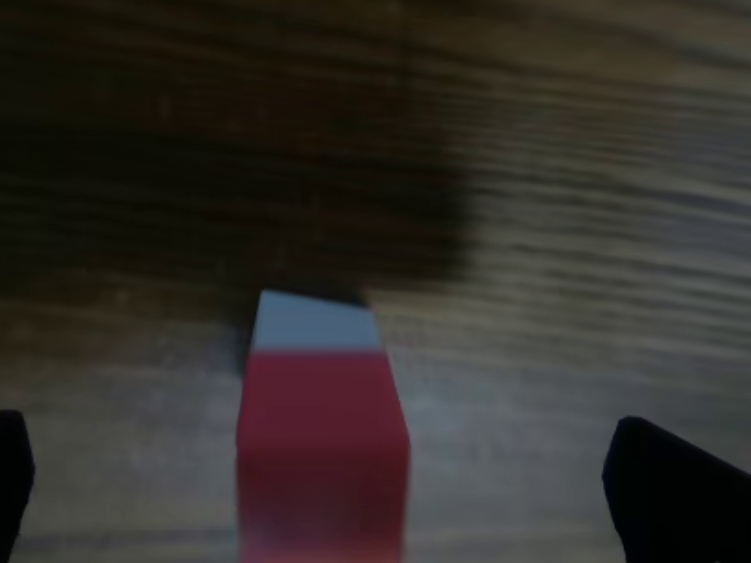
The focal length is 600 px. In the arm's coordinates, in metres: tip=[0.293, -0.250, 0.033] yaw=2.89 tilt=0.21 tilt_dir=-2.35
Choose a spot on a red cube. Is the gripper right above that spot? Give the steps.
Red cube: at (323, 425)
Where the gripper would land: (311, 453)
Gap right in the picture: about 0.002 m
Gap up in the picture: about 0.010 m
Picture right, in the arm's axes = (cos(yaw), sin(yaw)) = (cos(2.89), sin(2.89)) = (-0.969, 0.249)
Picture up, in the arm's axes = (-sin(yaw), cos(yaw)) = (-0.249, -0.969)
Move = gap right * picture right + gap up * picture up = 0.002 * (-0.969, 0.249) + 0.010 * (-0.249, -0.969) = (-0.004, -0.009) m
Goal = tip + move = (0.293, -0.250) + (-0.004, -0.009) = (0.289, -0.259) m
Length of the move = sqrt((-0.004)^2 + (-0.009)^2) = 0.010 m
Lined up (within 0.02 m)? 0.010 < 0.02, so yes
